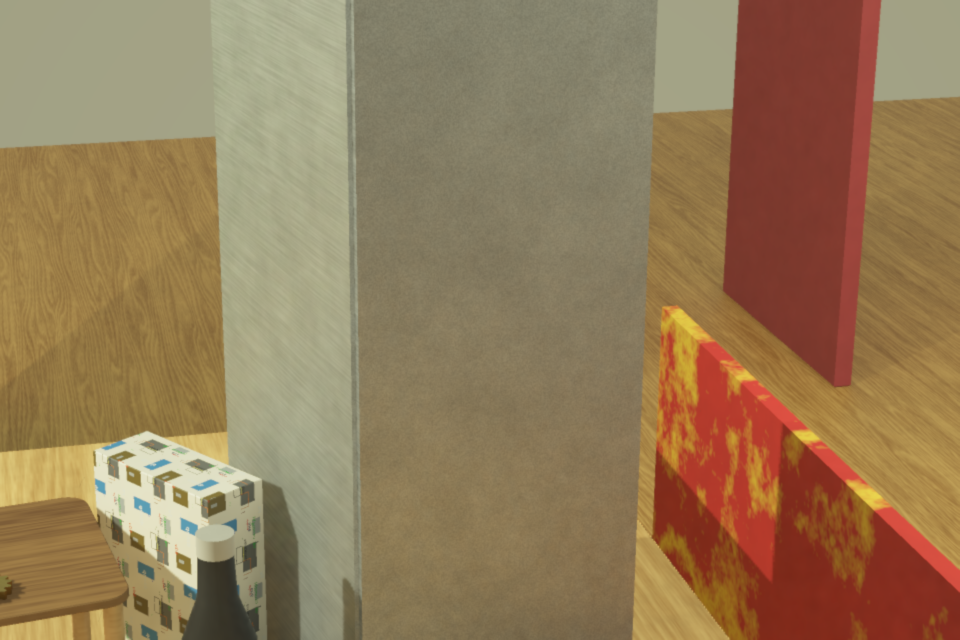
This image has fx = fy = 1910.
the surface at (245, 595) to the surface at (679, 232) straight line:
364 cm
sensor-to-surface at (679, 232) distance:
517 cm
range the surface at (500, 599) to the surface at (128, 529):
35 cm
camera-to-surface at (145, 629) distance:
169 cm
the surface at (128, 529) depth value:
167 cm
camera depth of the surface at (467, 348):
146 cm
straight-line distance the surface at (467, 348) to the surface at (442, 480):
11 cm
